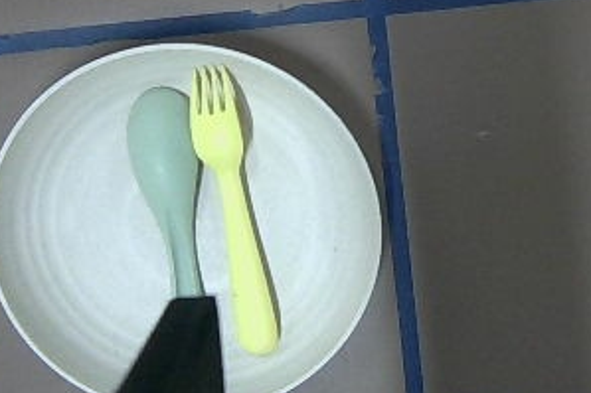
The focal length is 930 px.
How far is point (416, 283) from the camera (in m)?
0.50
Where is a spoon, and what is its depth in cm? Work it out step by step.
Position in the image: (165, 164)
Edges: (145, 197), (197, 187)
Size in the image = √((197 − 145)² + (197 − 187)²) = 53 px
Physical size ≈ 2.6 cm
Distance = focal length × physical size ÷ size in the image = 930 × 2.6 ÷ 53 = 45.6 cm
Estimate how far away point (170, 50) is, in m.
0.46
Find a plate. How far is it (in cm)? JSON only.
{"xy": [78, 253], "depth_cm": 48.7}
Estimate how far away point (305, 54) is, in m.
0.48
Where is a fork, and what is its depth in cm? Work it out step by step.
Position in the image: (212, 101)
Edges: (204, 68), (258, 354)
Size in the image = √((258 − 204)² + (354 − 68)²) = 291 px
Physical size ≈ 15.3 cm
Distance = focal length × physical size ÷ size in the image = 930 × 15.3 ÷ 291 = 48.9 cm
